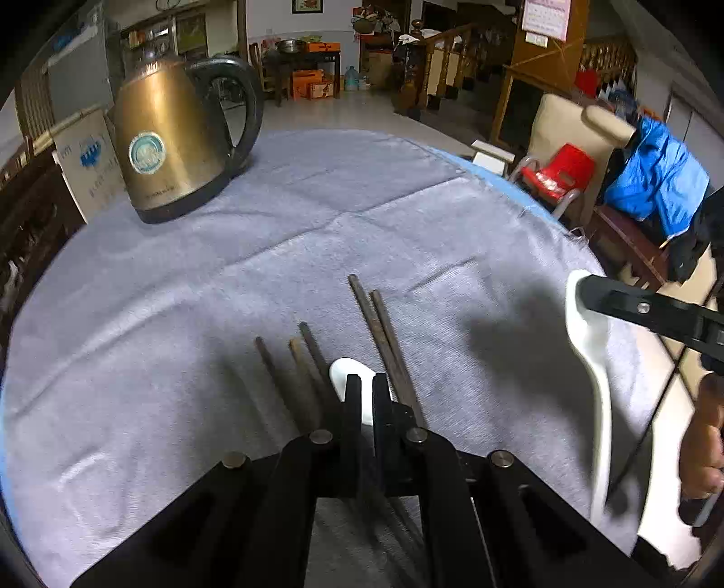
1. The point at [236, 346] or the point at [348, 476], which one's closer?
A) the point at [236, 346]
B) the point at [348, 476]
B)
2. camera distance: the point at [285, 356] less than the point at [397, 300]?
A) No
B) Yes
B)
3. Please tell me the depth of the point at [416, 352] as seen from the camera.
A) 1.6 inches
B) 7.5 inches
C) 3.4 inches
B)
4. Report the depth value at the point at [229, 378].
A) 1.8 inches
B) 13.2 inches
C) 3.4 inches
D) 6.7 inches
D)
